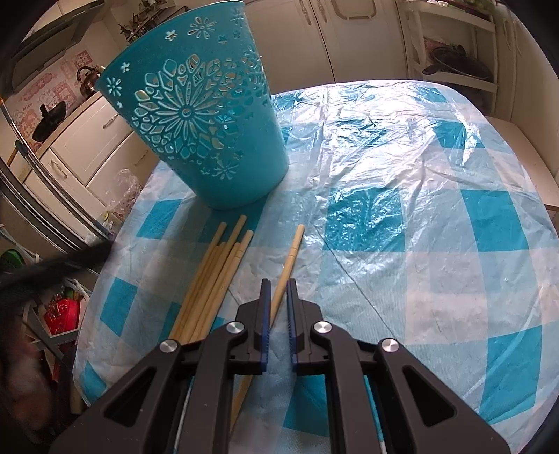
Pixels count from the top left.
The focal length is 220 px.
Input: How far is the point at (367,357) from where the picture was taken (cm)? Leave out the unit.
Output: 6.6
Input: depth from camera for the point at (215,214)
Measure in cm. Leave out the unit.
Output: 19.8
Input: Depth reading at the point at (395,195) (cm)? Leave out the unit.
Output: 14.5
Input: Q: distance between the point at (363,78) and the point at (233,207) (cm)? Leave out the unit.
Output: 104.7
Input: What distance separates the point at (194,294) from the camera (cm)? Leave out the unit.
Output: 15.0
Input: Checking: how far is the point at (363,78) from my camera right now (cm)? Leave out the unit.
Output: 78.2
